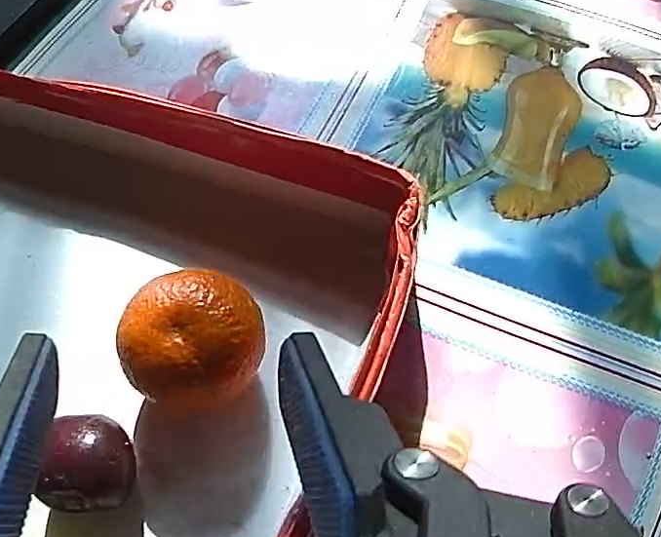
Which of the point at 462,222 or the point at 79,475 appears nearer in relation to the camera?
the point at 79,475

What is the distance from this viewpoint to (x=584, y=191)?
0.184 meters

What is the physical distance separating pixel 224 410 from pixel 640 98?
183 millimetres

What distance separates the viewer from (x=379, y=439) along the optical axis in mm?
93

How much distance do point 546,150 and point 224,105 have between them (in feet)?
0.384

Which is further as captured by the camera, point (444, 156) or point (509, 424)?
point (444, 156)

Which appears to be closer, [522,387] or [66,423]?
[66,423]

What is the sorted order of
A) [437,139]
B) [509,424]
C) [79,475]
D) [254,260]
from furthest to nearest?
[437,139] → [254,260] → [509,424] → [79,475]

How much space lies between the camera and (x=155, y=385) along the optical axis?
0.135 meters

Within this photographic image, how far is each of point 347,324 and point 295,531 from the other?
0.064 metres

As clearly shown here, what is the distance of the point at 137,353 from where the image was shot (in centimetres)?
13.3

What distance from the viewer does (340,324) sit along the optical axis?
0.165 meters

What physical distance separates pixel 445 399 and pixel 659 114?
0.136m

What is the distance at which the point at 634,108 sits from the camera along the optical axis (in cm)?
19.9

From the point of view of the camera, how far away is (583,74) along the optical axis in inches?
8.20

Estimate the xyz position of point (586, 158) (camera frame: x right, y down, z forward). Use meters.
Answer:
(0.090, -0.034, 0.190)

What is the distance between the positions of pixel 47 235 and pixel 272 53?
0.112 meters

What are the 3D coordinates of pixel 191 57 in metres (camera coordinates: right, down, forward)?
(-0.054, -0.085, 0.226)

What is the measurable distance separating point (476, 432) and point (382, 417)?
0.063m

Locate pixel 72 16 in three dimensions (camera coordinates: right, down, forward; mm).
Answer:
(-120, -121, 249)

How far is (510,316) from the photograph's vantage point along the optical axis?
167 millimetres

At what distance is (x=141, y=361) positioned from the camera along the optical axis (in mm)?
133

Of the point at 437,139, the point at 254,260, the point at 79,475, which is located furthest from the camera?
the point at 437,139
